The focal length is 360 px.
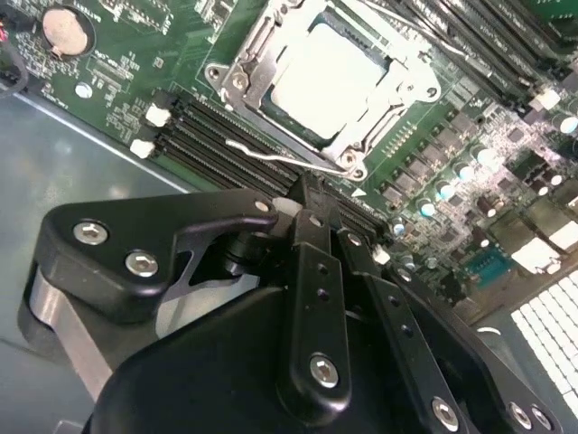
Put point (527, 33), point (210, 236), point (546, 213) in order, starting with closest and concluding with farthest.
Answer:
point (210, 236), point (527, 33), point (546, 213)

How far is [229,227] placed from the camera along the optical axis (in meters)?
0.098

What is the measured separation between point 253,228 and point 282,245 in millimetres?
13

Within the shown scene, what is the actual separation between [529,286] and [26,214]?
1.004 ft

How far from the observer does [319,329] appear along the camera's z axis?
0.234 feet

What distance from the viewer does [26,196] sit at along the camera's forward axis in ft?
0.668

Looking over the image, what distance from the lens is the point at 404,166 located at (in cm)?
20.0

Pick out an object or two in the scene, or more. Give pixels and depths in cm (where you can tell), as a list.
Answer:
- cpu cover [242, 68]: 17.1 cm
- thin wire locking lever [282, 159]

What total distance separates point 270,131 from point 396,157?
0.071 m

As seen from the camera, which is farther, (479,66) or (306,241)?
(479,66)

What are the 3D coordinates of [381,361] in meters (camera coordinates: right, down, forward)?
(0.021, 0.032, 0.078)

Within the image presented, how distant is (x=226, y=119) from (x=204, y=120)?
0.011m

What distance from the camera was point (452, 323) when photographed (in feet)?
0.340

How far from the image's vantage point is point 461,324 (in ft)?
0.348

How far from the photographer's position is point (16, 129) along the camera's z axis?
0.573ft

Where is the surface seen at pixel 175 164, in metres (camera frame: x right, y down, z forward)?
(-0.063, -0.029, 0.203)

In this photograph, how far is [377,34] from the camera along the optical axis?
165 millimetres

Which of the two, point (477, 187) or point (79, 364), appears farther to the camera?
point (477, 187)
